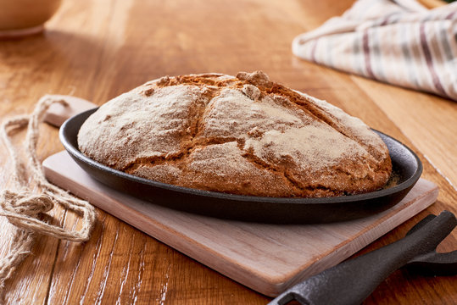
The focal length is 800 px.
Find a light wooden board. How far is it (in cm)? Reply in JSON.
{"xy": [243, 240], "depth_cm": 59.8}
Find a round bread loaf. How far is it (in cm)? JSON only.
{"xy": [236, 137], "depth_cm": 61.8}
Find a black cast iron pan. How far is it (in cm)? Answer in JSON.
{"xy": [253, 202], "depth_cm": 59.0}
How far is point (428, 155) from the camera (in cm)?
79.9
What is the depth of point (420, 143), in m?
0.833
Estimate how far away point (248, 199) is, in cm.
58.8
